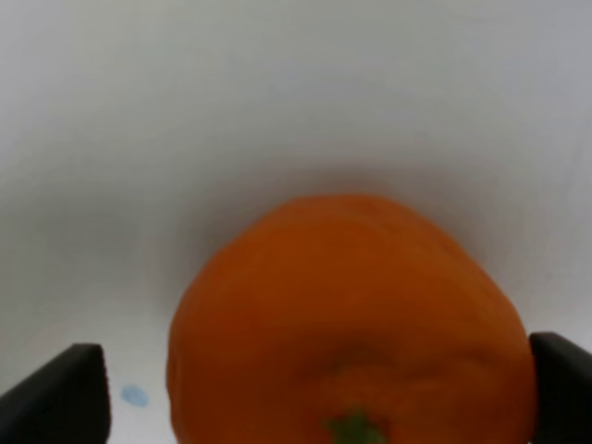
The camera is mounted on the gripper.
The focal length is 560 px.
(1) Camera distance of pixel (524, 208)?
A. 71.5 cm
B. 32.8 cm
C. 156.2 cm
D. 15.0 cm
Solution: D.
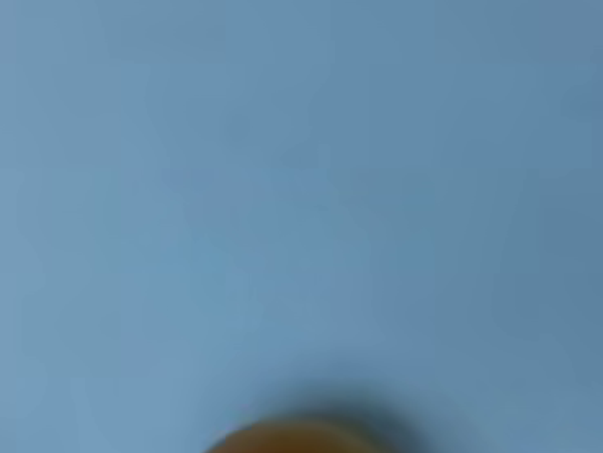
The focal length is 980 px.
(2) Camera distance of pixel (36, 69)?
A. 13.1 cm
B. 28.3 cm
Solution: B.
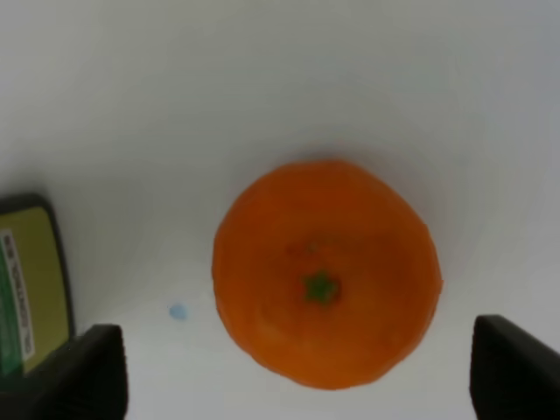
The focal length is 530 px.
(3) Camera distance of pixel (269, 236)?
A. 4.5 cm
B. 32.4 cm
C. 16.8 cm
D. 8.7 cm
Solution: C.
